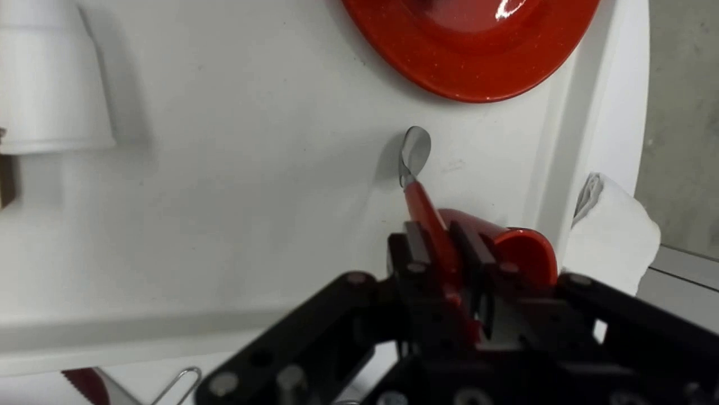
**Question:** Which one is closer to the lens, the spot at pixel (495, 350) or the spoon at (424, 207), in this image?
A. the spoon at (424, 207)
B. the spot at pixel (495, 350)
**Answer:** B

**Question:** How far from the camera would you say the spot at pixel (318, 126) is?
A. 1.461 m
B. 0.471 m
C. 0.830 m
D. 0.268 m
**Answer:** D

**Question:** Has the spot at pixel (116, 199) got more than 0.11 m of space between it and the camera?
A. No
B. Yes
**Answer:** B

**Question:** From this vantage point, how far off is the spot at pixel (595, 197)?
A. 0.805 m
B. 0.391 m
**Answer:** B

